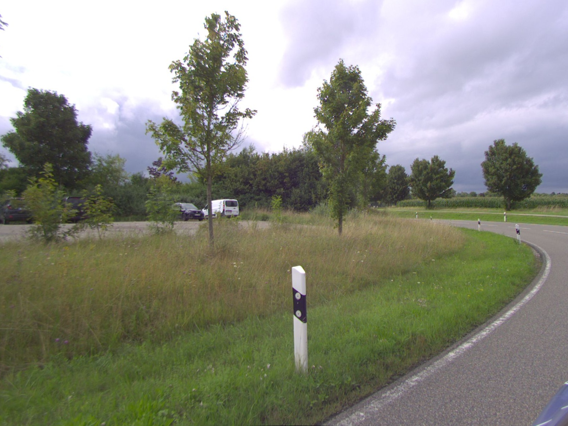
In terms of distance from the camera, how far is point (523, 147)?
171ft

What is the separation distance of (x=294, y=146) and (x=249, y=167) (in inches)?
218

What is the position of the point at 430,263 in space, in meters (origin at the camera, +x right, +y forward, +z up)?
(4.68, 11.14, -1.56)

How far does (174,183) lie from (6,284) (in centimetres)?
4634

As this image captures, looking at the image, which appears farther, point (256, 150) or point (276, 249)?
point (256, 150)

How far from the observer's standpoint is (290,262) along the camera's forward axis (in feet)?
29.3

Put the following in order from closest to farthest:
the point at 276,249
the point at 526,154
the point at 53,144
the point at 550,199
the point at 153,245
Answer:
the point at 153,245 → the point at 276,249 → the point at 53,144 → the point at 526,154 → the point at 550,199

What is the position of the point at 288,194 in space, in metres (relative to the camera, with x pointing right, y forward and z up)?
(0.51, 38.52, 1.99)

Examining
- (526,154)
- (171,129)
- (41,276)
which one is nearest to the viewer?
(41,276)

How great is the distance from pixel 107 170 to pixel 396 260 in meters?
34.8

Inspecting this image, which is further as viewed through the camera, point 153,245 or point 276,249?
point 276,249

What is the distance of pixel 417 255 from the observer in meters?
11.1

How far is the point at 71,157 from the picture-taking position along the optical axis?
31.8m

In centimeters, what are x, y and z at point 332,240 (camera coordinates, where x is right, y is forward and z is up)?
(184, 1329, -101)

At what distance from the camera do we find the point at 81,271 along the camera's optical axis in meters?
7.52

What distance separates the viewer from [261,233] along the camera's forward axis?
43.8 ft

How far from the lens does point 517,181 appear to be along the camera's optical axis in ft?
170

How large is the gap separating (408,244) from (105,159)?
109 feet

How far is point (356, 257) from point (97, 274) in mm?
6834

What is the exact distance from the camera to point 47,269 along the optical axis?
6.66m

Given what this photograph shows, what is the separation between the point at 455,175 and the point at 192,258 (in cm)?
7019

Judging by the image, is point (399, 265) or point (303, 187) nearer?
point (399, 265)

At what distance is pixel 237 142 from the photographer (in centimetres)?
1008
